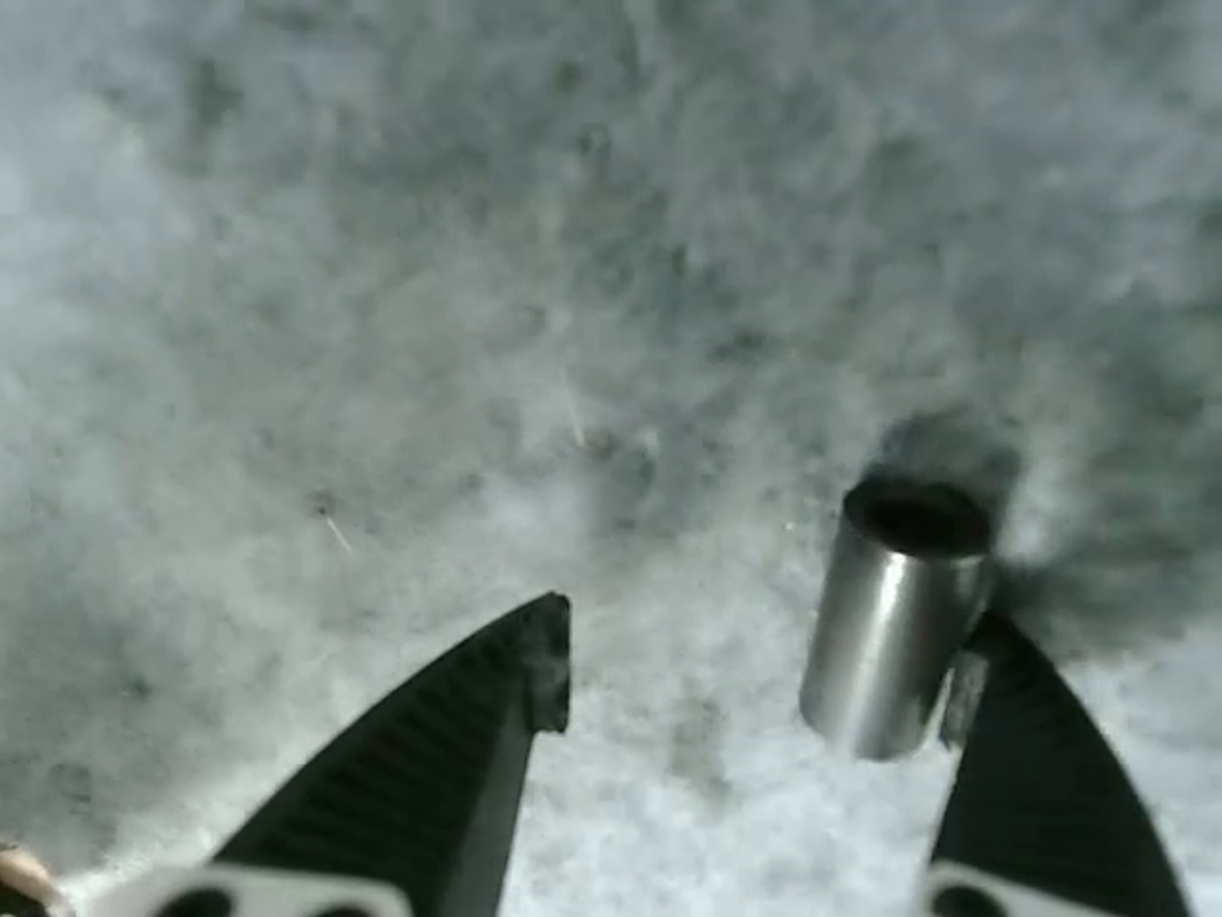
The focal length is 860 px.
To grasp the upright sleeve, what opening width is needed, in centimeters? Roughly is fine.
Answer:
Measured across, the upright sleeve comes to 2 cm.
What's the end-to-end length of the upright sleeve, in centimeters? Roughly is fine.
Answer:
At its longest, the upright sleeve measures roughly 4 cm.
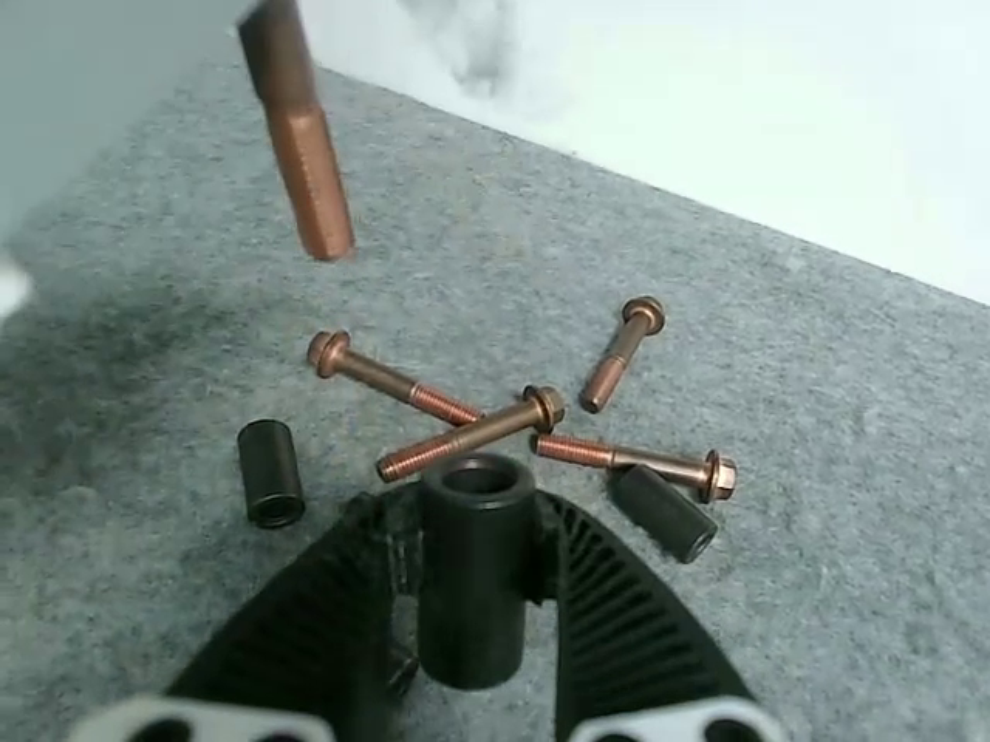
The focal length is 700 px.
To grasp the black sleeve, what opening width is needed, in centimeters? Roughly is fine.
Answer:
Measured across, the black sleeve comes to 2 cm.
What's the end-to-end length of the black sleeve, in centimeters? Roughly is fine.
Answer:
At its longest, the black sleeve measures roughly 4 cm.
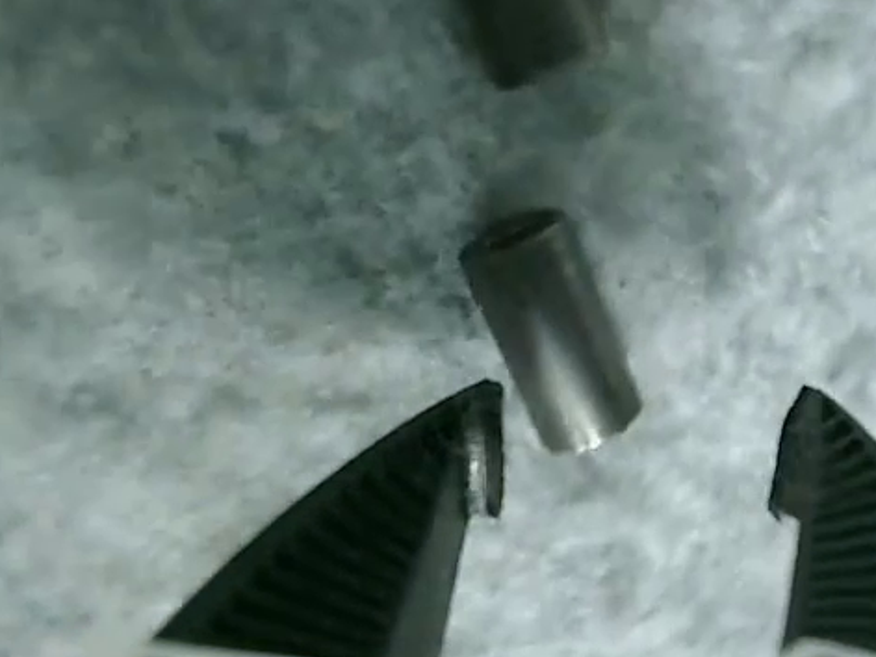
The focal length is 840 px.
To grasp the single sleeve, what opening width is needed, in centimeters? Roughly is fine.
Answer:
Measured across, the single sleeve comes to 2 cm.
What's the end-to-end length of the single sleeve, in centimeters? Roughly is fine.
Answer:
At its longest, the single sleeve measures roughly 4 cm.
